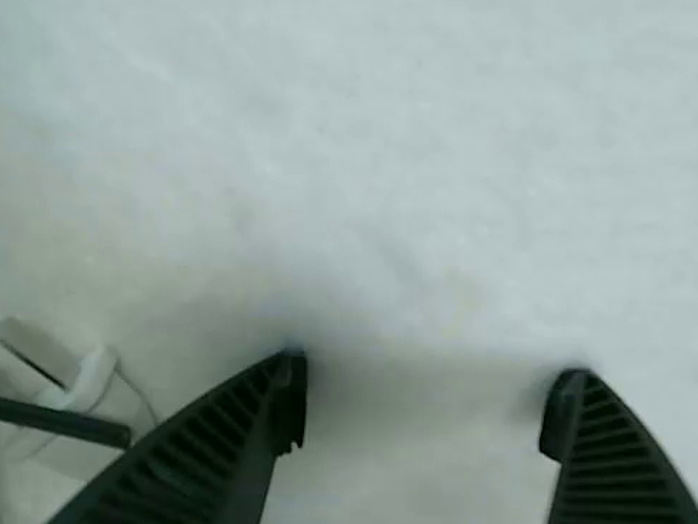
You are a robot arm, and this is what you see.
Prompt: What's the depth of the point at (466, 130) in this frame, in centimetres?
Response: 13.2 centimetres.

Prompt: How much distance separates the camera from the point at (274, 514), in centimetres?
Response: 17.1 centimetres.

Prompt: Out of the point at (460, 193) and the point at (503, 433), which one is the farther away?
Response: The point at (503, 433).

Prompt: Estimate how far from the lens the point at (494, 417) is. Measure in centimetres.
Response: 15.7 centimetres.

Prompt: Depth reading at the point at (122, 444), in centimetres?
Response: 13.9 centimetres.

